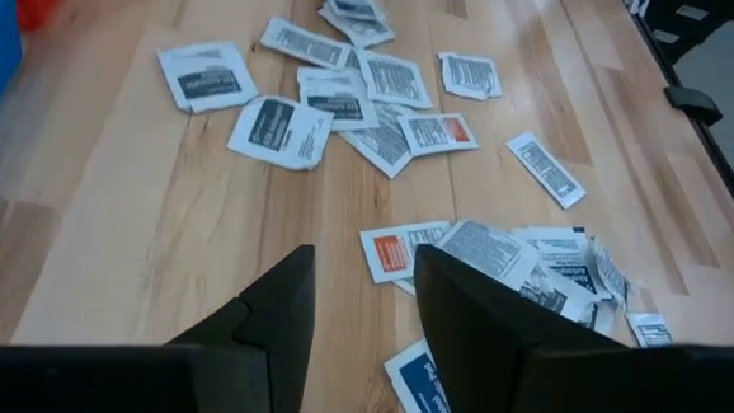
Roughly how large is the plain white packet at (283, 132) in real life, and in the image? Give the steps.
Actual size ≈ 5.7 cm
Edge pixels: (239, 118), (324, 146)
Size in the image = √((324 - 239)² + (146 - 118)²) = 89 px
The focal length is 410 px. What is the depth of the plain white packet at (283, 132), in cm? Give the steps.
Depth = focal length × actual size / size in the image = 410 × 5.7 / 89 = 26.3 cm
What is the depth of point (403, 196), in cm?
26.3
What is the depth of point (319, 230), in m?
0.23
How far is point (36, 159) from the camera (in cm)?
21.4
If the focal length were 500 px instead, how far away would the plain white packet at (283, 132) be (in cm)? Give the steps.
Depth = focal length × actual size / size in the image = 500 × 5.7 / 89 = 32.0 cm
